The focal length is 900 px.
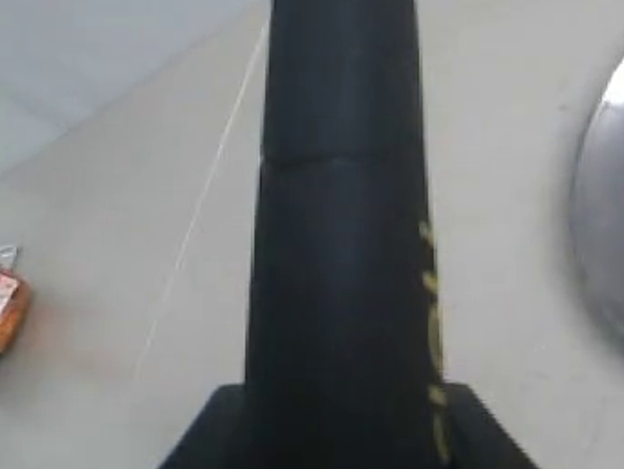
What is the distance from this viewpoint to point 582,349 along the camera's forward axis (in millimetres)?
362

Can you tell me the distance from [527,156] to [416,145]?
0.350m

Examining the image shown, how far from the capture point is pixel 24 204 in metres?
1.589

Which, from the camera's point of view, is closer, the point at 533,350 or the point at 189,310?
the point at 533,350

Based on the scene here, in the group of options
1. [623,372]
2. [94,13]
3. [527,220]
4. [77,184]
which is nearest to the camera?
[623,372]

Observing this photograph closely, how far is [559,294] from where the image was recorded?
0.385 m

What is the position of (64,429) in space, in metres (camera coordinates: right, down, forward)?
(-0.243, 0.191, 0.907)

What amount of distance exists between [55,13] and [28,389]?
17.81 inches

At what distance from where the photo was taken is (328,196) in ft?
0.323

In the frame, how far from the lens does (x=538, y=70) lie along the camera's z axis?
46.4 centimetres

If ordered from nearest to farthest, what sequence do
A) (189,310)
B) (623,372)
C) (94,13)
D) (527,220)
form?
(623,372) < (527,220) < (189,310) < (94,13)

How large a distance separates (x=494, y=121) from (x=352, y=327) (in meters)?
0.404

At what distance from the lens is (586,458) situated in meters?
0.340

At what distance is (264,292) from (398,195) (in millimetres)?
18

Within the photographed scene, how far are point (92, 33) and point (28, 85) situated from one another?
262mm

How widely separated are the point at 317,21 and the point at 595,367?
27.8 centimetres

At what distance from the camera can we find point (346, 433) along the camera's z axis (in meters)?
0.088

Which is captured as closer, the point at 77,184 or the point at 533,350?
the point at 533,350

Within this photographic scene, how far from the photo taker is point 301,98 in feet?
0.345

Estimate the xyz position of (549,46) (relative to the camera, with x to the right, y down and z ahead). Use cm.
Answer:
(12.4, -9.8, 46.5)

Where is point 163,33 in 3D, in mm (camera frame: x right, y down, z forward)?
(-176, -238, 1069)

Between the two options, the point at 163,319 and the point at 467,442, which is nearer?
the point at 467,442

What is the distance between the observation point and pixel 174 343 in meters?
0.747
